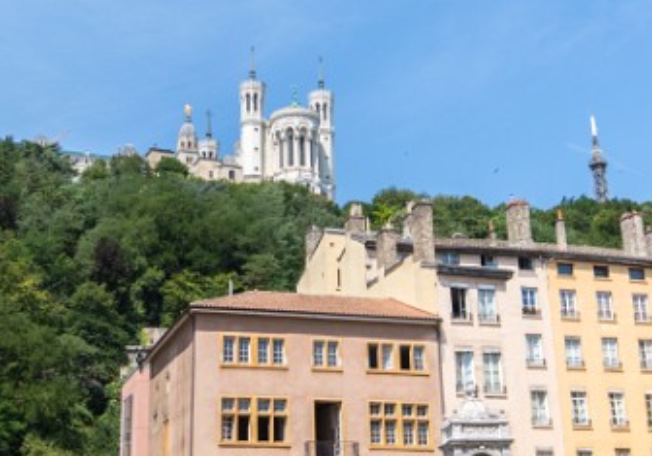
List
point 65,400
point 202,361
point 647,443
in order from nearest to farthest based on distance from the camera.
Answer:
point 202,361 → point 647,443 → point 65,400

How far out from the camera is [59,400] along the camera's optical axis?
234 feet

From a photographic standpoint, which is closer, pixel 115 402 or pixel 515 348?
pixel 515 348

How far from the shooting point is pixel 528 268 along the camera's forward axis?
50.5 metres

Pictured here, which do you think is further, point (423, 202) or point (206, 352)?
point (423, 202)

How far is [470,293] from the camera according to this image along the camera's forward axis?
48.2 metres

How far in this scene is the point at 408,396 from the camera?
4456 cm

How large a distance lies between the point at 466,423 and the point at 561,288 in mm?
20462

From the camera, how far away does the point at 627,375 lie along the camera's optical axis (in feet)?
165

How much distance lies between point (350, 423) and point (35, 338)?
1504 inches

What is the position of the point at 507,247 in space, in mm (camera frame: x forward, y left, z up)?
(50275, -8877, -939)

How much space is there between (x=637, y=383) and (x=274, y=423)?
62.4ft

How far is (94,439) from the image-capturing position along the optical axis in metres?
73.6

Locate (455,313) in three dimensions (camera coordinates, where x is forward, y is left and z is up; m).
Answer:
(47.68, -5.99, -3.98)

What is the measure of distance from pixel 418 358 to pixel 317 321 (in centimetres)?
518

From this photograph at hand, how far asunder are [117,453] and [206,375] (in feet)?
113

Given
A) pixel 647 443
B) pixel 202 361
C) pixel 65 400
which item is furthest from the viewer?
pixel 65 400

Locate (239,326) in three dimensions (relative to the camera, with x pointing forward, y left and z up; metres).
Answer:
(42.62, 3.67, -4.20)

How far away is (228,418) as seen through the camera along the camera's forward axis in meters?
41.4

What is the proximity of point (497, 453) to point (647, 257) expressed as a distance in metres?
24.3

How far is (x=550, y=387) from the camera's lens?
48.5 metres

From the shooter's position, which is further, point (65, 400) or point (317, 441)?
point (65, 400)

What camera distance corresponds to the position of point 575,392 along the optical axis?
4876 centimetres
